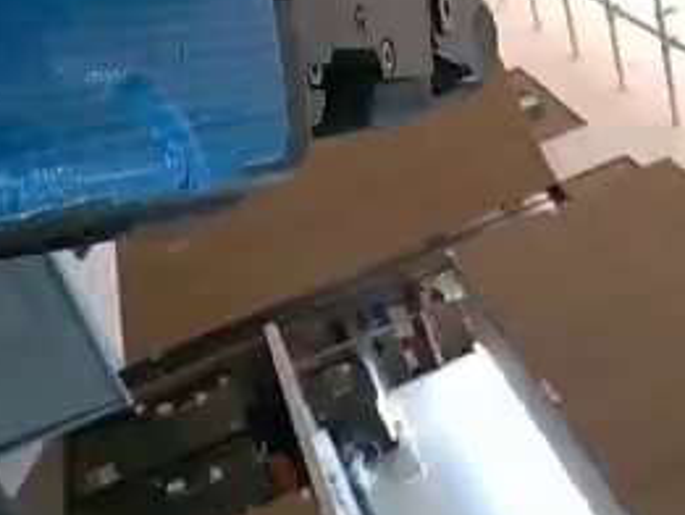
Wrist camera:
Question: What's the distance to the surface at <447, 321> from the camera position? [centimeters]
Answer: 342.7 cm.

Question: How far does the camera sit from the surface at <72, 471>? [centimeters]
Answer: 310.0 cm.

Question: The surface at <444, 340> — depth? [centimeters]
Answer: 341.6 cm.

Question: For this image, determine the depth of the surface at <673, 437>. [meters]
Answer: 2.528 m.

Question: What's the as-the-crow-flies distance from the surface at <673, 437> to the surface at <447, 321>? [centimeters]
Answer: 104.0 cm.

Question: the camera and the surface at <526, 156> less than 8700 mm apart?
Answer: Yes.

